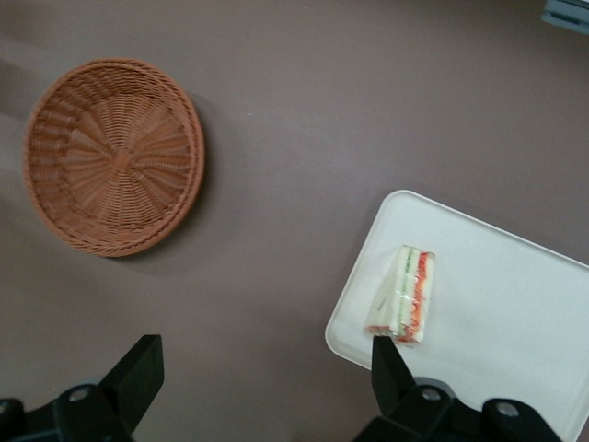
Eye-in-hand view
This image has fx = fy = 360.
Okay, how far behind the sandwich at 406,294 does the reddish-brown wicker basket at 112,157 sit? 0.107 m.
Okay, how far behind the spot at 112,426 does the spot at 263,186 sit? 0.467 m.
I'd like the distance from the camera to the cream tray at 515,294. 0.507 m or so.
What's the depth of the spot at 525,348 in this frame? 0.506 m, roughly.
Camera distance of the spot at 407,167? I'd say 0.526 m.
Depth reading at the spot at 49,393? Approximately 0.597 m.
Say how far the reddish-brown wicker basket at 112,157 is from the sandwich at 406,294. That's roughly 0.489 m.
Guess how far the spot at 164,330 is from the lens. Depth: 0.572 m.
